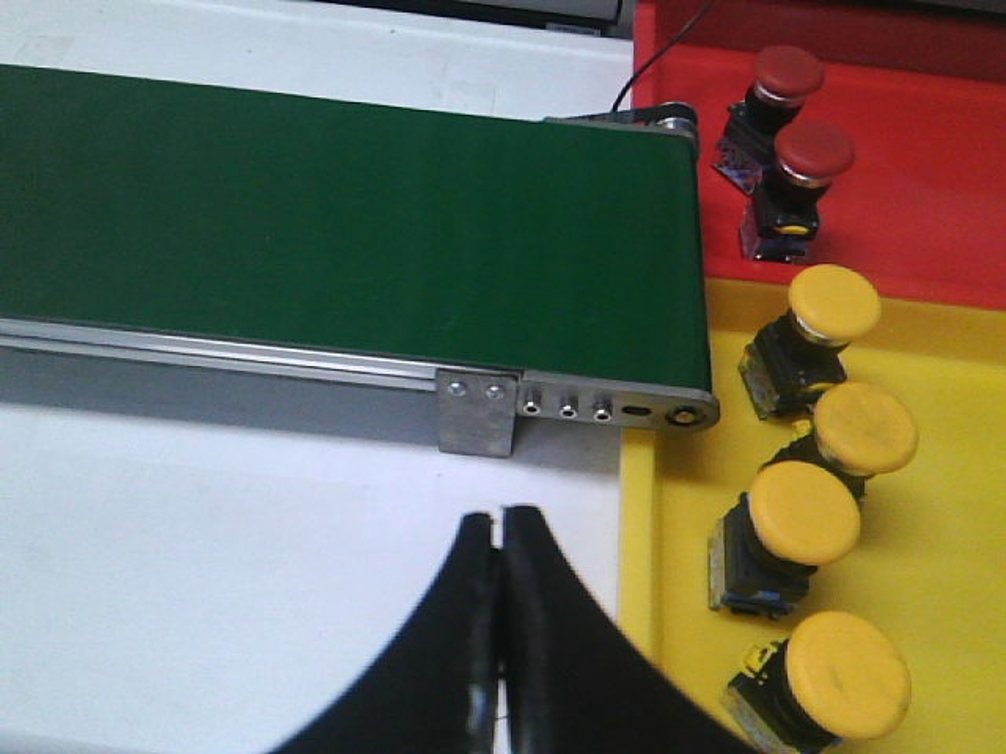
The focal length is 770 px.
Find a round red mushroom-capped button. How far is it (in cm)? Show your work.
Location: (788, 71)
Endpoints: (755, 72), (822, 72)
Apparent span = 822 - 755 = 67 px
Actual span ~ 3.5 cm
Depth = focal length * actual span / apparent span = 770 * 3.5 / 67 = 40.2 cm
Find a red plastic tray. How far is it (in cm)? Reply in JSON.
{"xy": [914, 219], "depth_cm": 46.2}
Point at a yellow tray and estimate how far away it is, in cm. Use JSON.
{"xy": [923, 574], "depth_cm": 34.1}
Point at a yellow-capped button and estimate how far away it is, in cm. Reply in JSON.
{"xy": [846, 674], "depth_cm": 24.2}
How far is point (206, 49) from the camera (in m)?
0.518
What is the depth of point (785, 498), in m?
0.274
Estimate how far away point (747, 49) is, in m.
0.546
